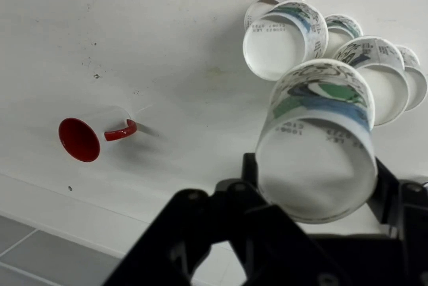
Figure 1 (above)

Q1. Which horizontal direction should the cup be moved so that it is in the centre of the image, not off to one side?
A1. right

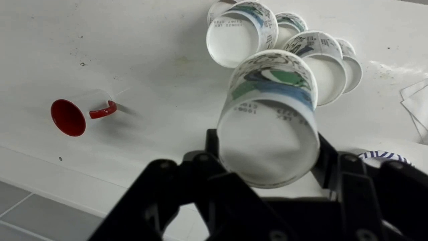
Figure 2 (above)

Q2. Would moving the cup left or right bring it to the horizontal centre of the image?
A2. right

